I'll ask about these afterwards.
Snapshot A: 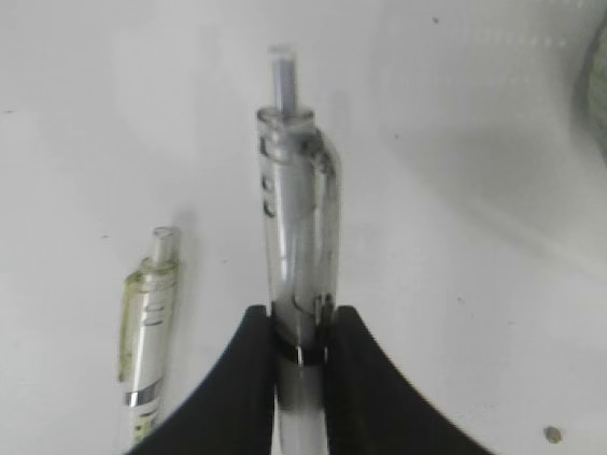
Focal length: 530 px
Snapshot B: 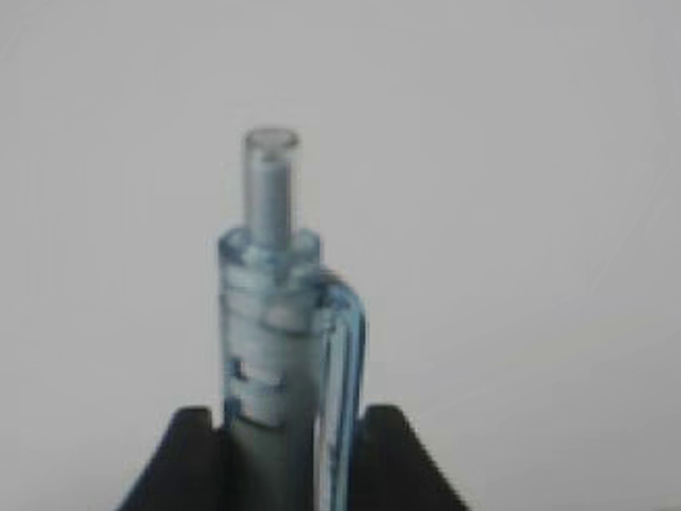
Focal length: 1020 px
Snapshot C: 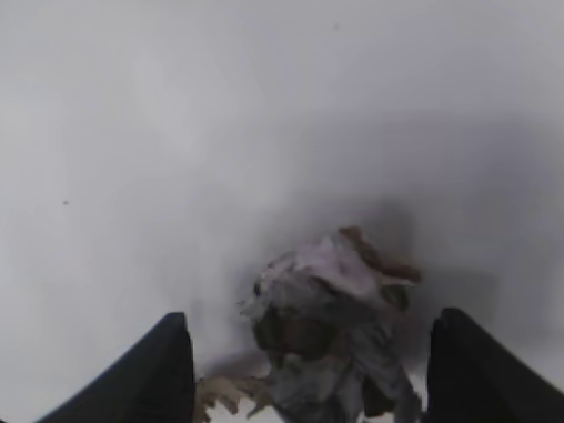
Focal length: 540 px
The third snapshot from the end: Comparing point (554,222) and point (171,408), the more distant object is point (171,408).
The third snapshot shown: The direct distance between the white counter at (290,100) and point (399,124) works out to 2.3 cm.
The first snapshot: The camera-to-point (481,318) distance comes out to 17.0 cm.
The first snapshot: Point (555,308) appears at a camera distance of 16.7 cm.
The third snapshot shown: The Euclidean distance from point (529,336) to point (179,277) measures 8.3 cm.
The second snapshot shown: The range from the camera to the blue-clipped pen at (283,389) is 10.5 cm.
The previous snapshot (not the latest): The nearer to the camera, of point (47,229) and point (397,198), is point (397,198).
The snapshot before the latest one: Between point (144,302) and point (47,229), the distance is 12.5 cm.
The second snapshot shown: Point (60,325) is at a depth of 50.9 cm.
